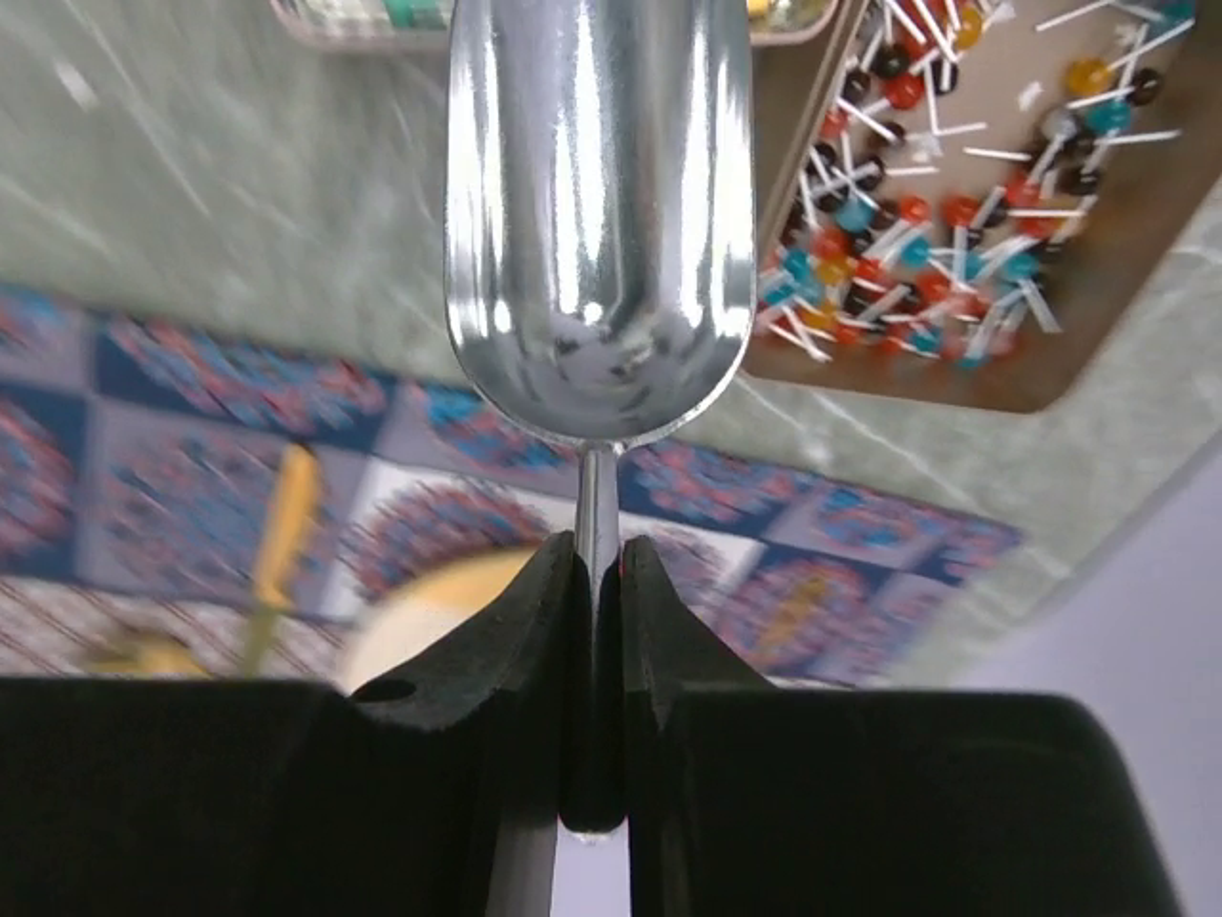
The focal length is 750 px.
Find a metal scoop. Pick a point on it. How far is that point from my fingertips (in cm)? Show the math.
Where the fingertips would meet: at (599, 549), depth ≈ 14.9 cm
Metal scoop: at (600, 201), depth ≈ 12.1 cm
Ahead = object depth - fingertip depth = 12.1 - 14.9 = -2.8 cm
Right of the fingertips ≈ 0.1 cm
Down from the fingertips ≈ -5.9 cm
Distance = √(ahead² + right² + down²) = √((-2.8)² + 0.1² + (-5.9)²) = 6.5 cm
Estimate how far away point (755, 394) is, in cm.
38.8
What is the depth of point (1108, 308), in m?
0.339
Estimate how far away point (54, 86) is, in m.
0.247
